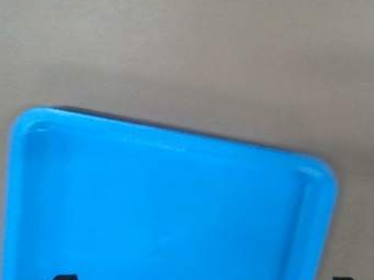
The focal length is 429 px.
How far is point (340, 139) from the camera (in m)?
0.454
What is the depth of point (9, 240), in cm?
45.1
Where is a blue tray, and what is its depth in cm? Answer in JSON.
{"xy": [317, 201], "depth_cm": 43.9}
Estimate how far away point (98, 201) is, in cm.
47.0
